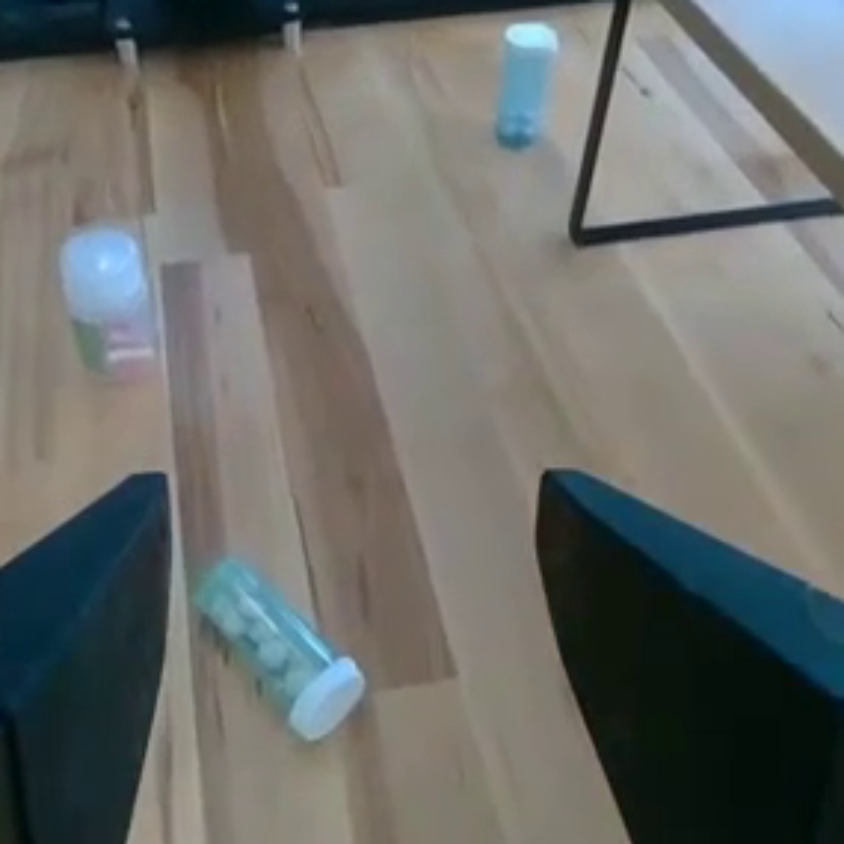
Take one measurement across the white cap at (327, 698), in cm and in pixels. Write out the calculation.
Real size ~ 2.6 cm
Edges: (296, 731), (356, 670)
Size in the image = sqrt((356 - 296)**2 + (731 - 670)**2) = 86 px
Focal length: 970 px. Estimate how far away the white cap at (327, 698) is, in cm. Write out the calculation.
Depth = focal length * real size / size in the image = 970 * 2.6 / 86 = 29.3 cm
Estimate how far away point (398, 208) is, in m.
0.494
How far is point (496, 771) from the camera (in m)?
0.297
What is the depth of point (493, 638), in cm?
32.8
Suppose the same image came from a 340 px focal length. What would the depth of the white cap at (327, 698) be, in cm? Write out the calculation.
Depth = focal length * real size / size in the image = 340 * 2.6 / 86 = 10.3 cm
